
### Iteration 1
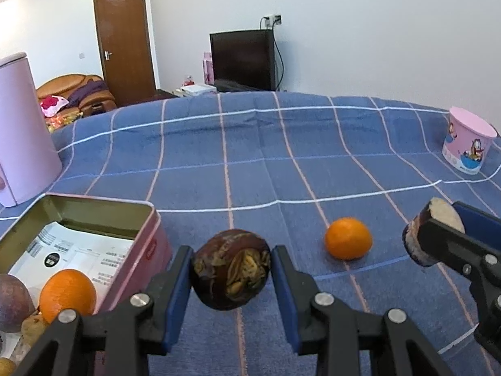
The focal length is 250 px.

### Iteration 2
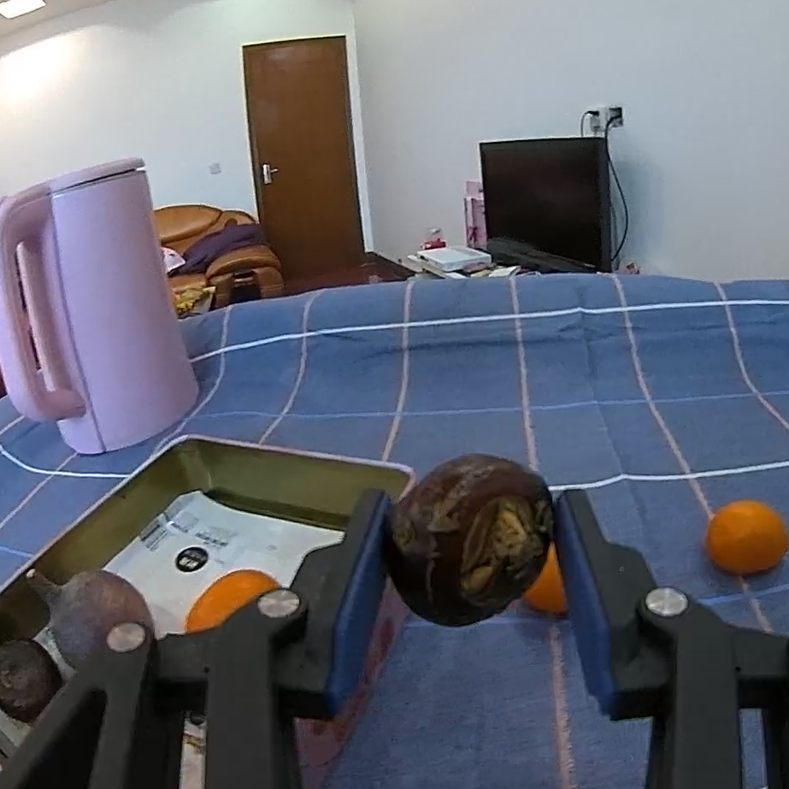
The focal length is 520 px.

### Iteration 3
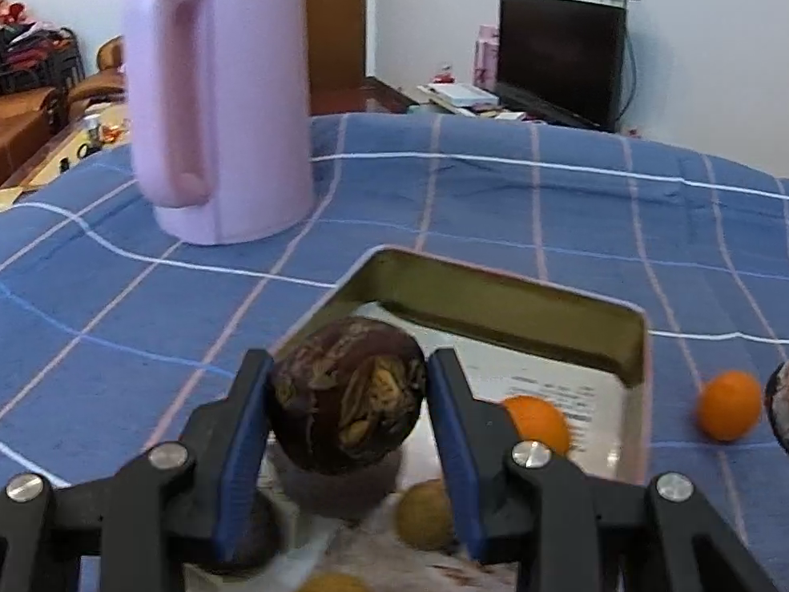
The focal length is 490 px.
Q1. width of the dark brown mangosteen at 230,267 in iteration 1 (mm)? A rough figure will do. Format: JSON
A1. {"value_mm": 40}

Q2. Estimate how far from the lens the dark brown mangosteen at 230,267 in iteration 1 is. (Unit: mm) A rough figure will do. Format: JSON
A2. {"value_mm": 99}

